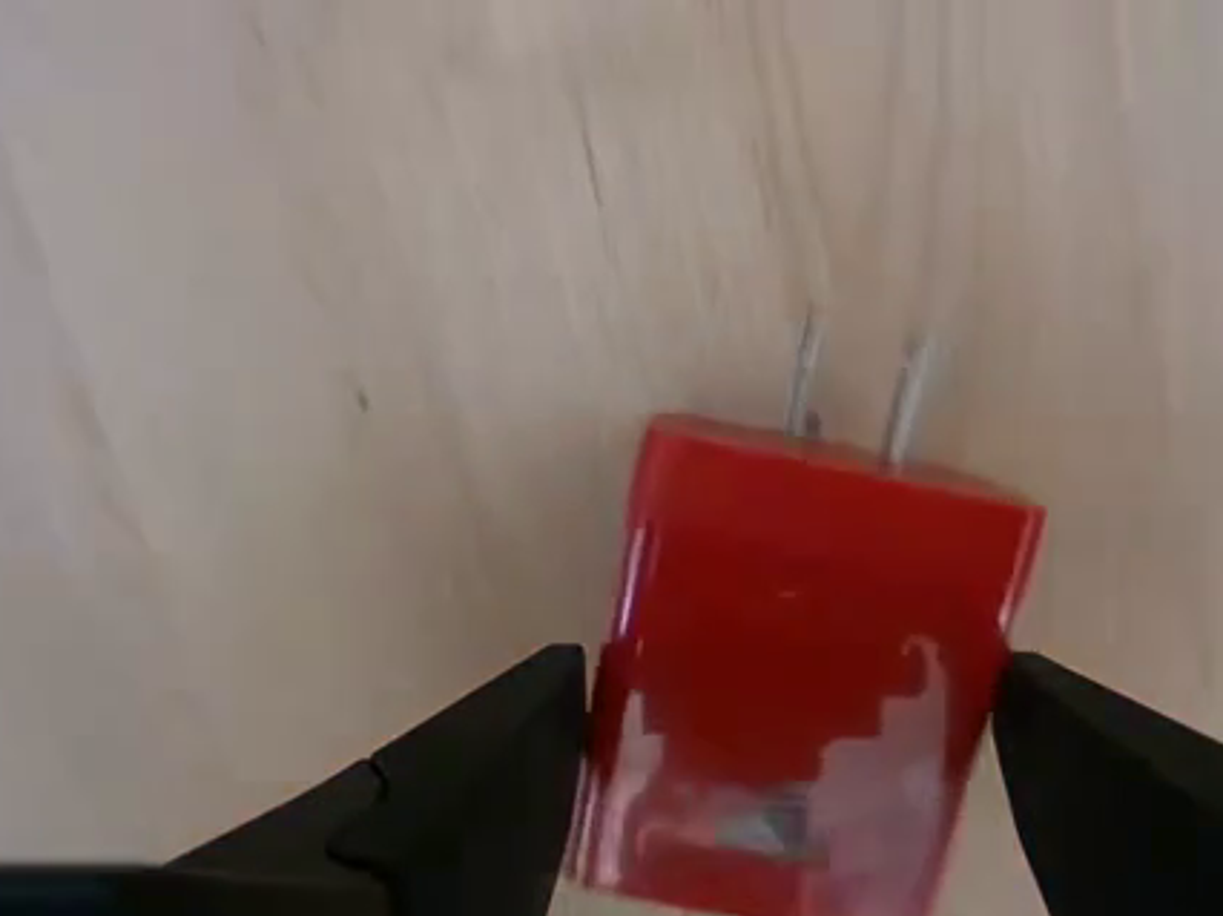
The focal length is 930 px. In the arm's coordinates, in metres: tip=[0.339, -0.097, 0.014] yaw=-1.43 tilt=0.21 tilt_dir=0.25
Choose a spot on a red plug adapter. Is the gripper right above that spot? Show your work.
Red plug adapter: at (828, 561)
Spot straight below the gripper: (786, 688)
Error right in the picture ≈ 0.003 m
Error up in the picture ≈ 0.017 m
Picture right, in the arm's axes = (cos(yaw), sin(yaw)) = (cos(-1.43), sin(-1.43)) = (0.140, -0.990)
Picture up, in the arm's axes = (-sin(yaw), cos(yaw)) = (0.990, 0.140)
Move = error right * picture right + error up * picture up = 0.003 * (0.140, -0.990) + 0.017 * (0.990, 0.140) = (0.017, -0.001) m
Target = tip + move = (0.339, -0.097) + (0.017, -0.001) = (0.356, -0.098) m
Distance to move = sqrt(0.017^2 + (-0.001)^2) = 0.017 m
Lined up (within 0.02 m)? 0.017 < 0.02, so yes
